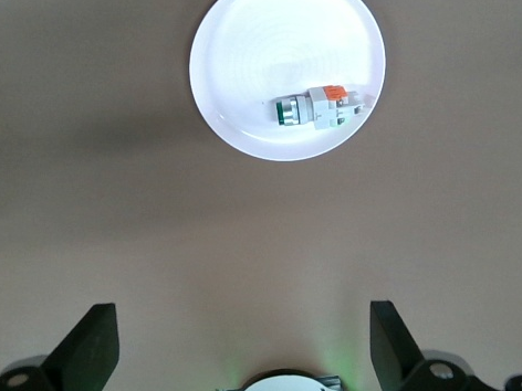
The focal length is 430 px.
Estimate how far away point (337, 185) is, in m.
0.483
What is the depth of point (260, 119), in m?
0.438
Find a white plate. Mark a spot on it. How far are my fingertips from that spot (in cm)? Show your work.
Where the fingertips would meet: pixel (244, 309), depth: about 16.4 cm
White plate: pixel (288, 31), depth: about 39.8 cm
Forward = object depth - fingertip depth = 39.8 - 16.4 = 23.4 cm
Right of the fingertips: about 2.5 cm
Down from the fingertips: about -17.4 cm
Straight-line distance = sqrt(forward^2 + right^2 + down^2) = sqrt(23.4^2 + 2.5^2 + (-17.4)^2) = 29.3 cm
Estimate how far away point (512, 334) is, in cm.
62.1
